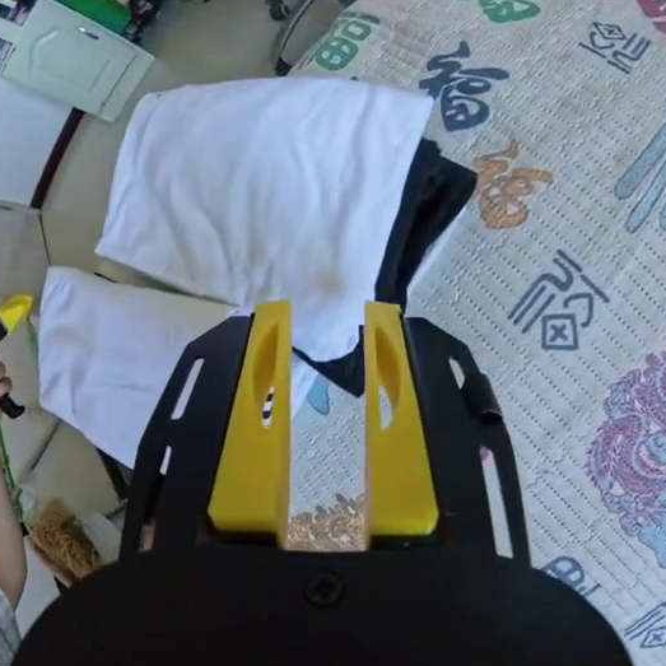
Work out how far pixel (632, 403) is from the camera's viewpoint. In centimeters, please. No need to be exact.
20 cm.
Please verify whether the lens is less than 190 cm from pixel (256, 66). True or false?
True.
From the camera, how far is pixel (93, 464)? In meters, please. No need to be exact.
1.18 m.
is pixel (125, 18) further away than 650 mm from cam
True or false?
True.
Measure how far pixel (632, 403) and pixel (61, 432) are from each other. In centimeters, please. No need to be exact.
168 cm.
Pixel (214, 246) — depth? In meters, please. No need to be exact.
0.22 m.
